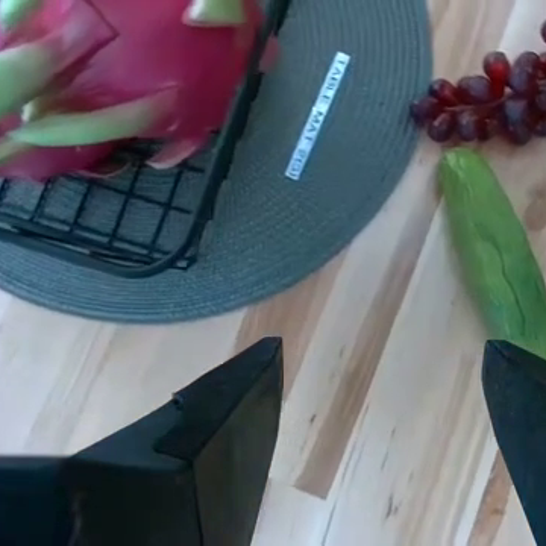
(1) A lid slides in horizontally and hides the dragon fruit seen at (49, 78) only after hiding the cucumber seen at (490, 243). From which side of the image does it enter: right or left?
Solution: right
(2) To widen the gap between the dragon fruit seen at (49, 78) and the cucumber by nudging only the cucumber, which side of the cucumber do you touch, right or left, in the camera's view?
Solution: left
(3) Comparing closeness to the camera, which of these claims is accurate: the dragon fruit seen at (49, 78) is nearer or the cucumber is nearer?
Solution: the dragon fruit is nearer
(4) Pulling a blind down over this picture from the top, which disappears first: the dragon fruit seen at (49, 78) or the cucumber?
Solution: the dragon fruit
